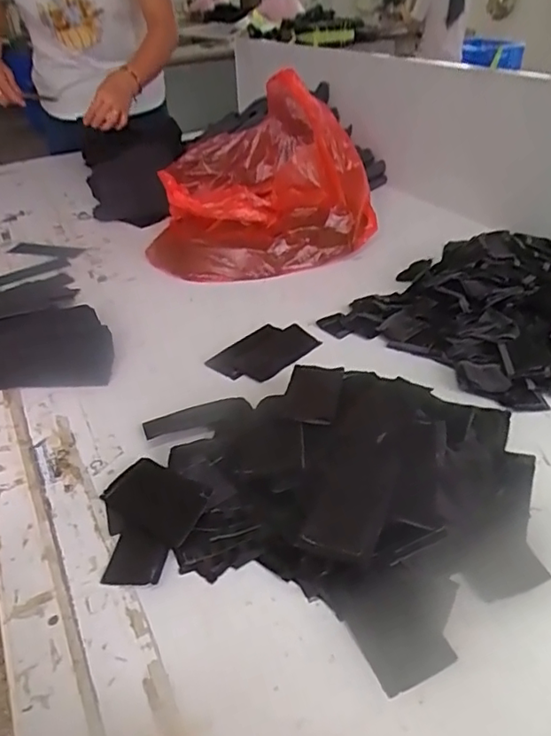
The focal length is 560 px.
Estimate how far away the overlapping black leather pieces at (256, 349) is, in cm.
70.4
